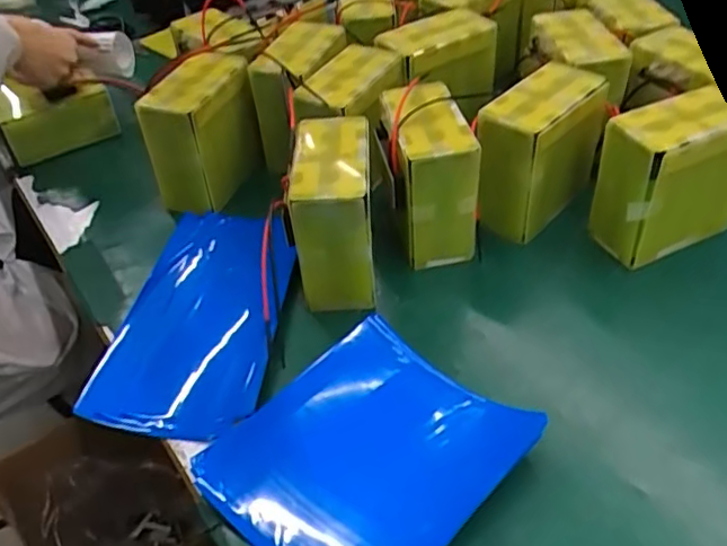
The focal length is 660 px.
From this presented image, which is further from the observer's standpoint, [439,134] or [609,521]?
[439,134]

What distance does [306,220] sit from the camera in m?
0.593

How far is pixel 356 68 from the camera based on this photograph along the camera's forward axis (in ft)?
2.566

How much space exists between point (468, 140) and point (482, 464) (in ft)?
1.016

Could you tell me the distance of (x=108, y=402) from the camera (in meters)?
0.643

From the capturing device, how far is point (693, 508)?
1.683 feet

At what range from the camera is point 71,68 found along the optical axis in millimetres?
863

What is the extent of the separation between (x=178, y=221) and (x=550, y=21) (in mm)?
536

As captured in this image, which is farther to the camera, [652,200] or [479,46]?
[479,46]

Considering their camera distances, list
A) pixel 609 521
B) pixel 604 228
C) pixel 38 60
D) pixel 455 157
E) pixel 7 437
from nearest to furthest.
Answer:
pixel 609 521 < pixel 455 157 < pixel 604 228 < pixel 38 60 < pixel 7 437

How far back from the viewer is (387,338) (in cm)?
57.5

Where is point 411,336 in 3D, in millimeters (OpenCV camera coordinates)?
(54, 72, 746)

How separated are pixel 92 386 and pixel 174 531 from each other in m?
0.681

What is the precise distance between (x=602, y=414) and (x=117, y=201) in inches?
25.50

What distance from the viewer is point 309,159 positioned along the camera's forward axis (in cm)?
63.9

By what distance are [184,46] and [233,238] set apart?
282 millimetres

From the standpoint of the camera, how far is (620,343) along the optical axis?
64.3cm

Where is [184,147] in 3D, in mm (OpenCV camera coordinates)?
(-197, -138, 730)

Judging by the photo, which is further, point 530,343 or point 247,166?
point 247,166

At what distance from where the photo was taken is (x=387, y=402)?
528 millimetres

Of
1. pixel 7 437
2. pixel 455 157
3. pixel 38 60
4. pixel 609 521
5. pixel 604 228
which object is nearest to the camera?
pixel 609 521

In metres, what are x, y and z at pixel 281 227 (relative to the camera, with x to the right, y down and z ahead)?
(-0.080, -0.044, 0.642)

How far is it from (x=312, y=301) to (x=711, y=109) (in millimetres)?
443
